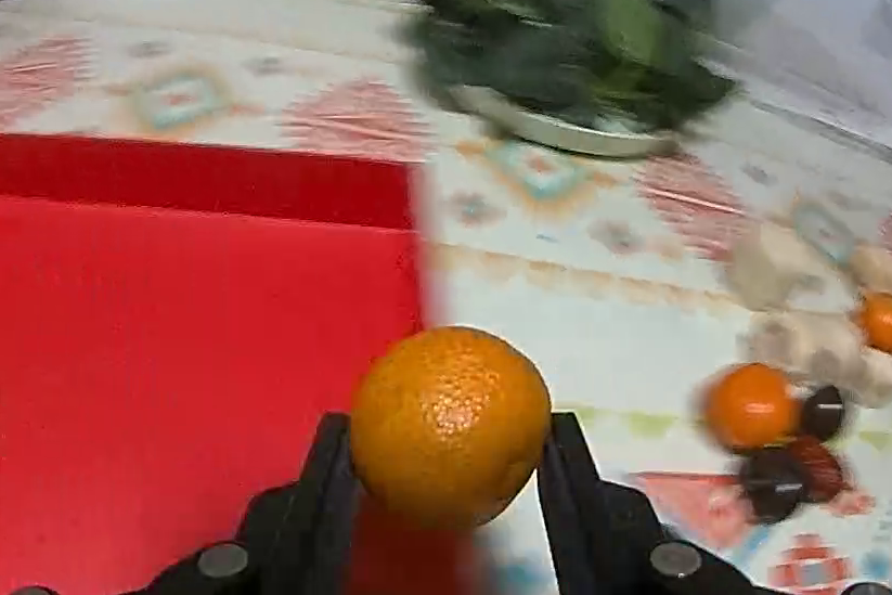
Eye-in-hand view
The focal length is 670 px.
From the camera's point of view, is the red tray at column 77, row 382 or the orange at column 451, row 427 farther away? The red tray
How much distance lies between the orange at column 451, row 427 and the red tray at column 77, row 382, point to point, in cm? 14.6cm
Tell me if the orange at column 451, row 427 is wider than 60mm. No
